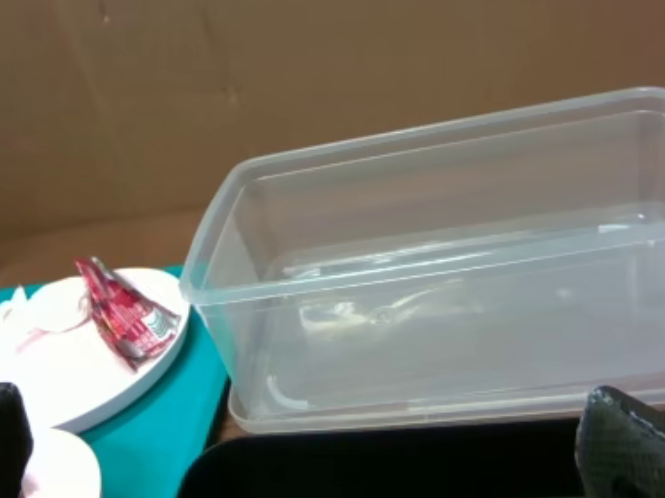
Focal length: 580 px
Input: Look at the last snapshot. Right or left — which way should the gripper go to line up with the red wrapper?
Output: left
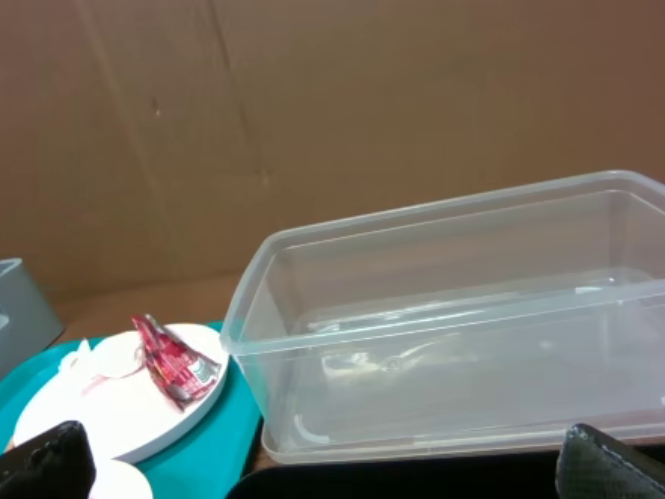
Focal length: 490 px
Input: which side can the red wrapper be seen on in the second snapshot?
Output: left
